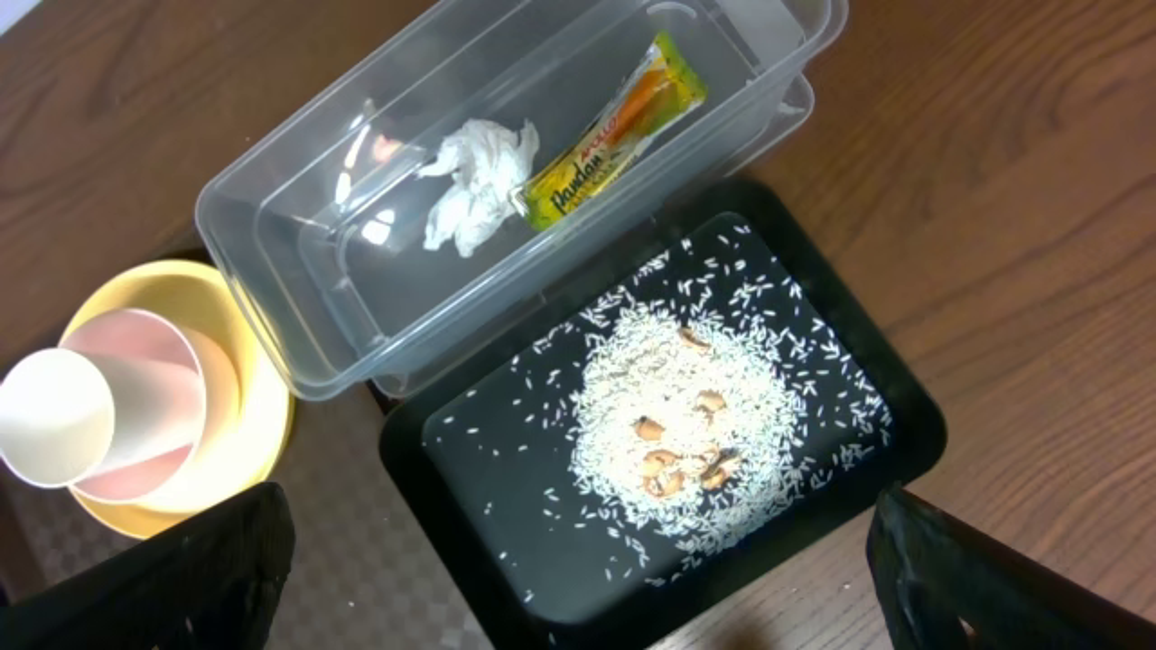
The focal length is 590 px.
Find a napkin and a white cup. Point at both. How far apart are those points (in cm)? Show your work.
Napkin: pixel (475, 177), depth ≈ 35.0 cm
White cup: pixel (51, 419), depth ≈ 33.7 cm
Difference in the image plane ≈ 28.3 cm
Depth difference = 35.0 − 33.7 = 1.3 cm
Total distance = √(difference in the image plane² + depth difference²) = √(28.3² + 1.3²) = 28.3 cm
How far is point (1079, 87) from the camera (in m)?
0.330
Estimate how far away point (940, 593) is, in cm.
7.8
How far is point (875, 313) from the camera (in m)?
0.339
